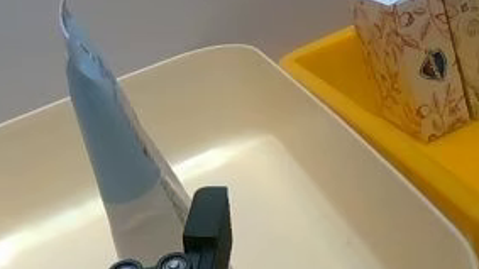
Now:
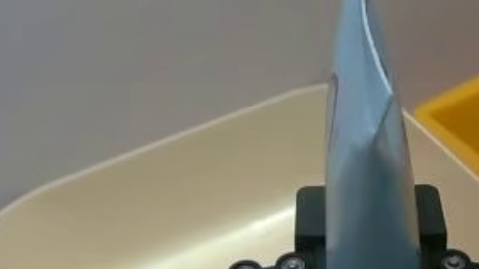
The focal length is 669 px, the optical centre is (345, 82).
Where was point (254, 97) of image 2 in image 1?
[148, 60]
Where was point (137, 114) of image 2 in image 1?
[42, 76]
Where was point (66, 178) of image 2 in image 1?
out of view
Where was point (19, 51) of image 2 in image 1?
out of view
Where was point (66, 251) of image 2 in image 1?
out of view
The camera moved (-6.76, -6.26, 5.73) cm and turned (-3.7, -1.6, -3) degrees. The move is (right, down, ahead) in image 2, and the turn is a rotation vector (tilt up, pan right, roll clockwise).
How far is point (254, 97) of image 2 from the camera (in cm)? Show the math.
Same point in image 1: (148, 60)
Lens distortion: small
Without the rotation = (148, 60) rotated by (3.7, 1.6, 3) degrees = (170, 7)
Shift in y = 7 - 97 = -90 px
Pixels from centre = 7 - 82 = -75 px
Depth = (focal length * move down - pixels from centre * move ahead) / shift = (669 * (-6.26) - (-75) * 5.73) / (-90) = (-4187.94 - (-429.75)) / (-90) = -3758.19 / (-90) = 41.8 cm
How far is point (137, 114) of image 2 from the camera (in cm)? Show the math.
Same point in image 1: (42, 76)
Lens distortion: small
Without the rotation = (42, 76) rotated by (3.7, 1.6, 3) degrees = (65, 18)
Shift in y = 18 - 114 = -96 px
Pixels from centre = 18 - 82 = -64 px
Depth = (focal length * move down - pixels from centre * move ahead) / shift = (669 * (-6.26) - (-64) * 5.73) / (-96) = (-4187.94 - (-366.72)) / (-96) = -3821.22 / (-96) = 39.8 cm
